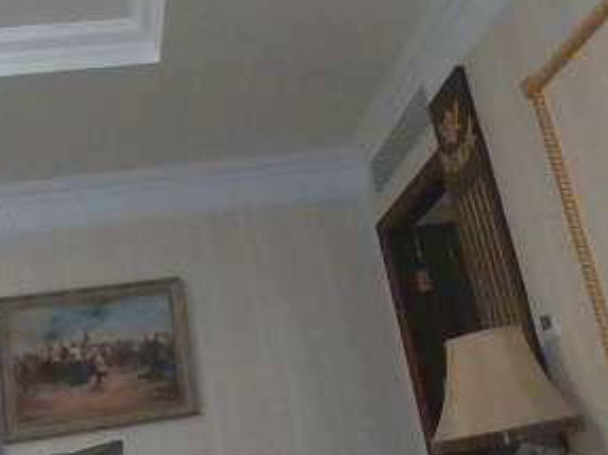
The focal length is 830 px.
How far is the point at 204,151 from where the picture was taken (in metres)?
3.726

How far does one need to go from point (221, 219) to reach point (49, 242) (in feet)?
2.540

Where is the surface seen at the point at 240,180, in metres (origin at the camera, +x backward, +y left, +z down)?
(-3.912, 0.302, -0.216)

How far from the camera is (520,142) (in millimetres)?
2608

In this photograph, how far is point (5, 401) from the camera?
336.2 centimetres

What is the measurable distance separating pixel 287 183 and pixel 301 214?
6.69 inches

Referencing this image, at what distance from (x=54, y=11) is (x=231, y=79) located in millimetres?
720

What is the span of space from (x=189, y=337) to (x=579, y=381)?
1774 mm

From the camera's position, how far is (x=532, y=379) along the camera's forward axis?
7.600 feet

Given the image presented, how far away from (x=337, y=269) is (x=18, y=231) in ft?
4.747

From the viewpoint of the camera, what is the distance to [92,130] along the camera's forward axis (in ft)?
10.901

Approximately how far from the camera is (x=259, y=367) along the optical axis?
3.632 metres

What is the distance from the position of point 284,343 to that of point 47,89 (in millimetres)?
1501

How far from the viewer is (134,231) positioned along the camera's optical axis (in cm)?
372.7

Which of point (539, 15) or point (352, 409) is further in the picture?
point (352, 409)

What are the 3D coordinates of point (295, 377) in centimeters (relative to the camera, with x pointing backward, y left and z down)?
(-364.8, 4.1, 66.7)

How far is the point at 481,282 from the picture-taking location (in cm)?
290.7

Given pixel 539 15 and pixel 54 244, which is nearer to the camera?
pixel 539 15

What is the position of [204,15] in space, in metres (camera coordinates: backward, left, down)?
(-2.747, 0.329, -0.694)

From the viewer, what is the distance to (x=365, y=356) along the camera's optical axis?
3742 millimetres

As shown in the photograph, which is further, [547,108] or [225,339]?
[225,339]
